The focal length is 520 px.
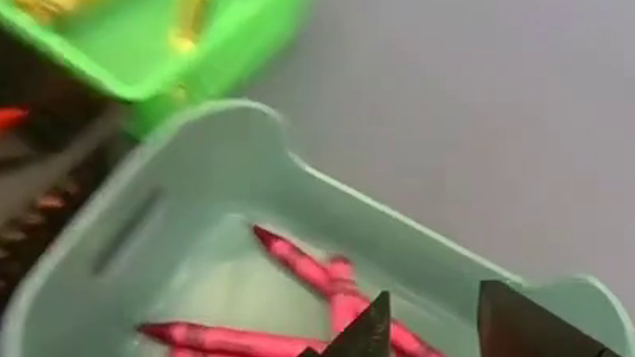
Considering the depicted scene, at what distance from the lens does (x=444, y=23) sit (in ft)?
0.908

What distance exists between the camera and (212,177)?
18.2 cm

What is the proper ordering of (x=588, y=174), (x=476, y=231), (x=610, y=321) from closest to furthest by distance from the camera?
(x=610, y=321) < (x=476, y=231) < (x=588, y=174)

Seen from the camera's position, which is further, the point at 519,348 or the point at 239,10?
the point at 239,10

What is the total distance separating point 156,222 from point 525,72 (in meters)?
0.201

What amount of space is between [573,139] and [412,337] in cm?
14.0

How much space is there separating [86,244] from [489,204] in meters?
0.162

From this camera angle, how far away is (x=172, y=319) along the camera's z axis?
0.184 meters

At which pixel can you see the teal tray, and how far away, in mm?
(202, 179), 180 mm

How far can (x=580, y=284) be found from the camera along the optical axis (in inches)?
5.86

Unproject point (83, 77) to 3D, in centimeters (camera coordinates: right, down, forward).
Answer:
(-7.2, -3.1, 17.0)

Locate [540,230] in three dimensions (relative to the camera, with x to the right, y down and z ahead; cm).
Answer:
(10.1, 2.3, 22.3)

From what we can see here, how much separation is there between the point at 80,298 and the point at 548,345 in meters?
0.125

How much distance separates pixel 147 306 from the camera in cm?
18.2

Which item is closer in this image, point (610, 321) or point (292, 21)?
point (610, 321)

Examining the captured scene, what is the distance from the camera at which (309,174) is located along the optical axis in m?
0.180

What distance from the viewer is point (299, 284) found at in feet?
0.642

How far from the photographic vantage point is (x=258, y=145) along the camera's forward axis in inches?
6.92
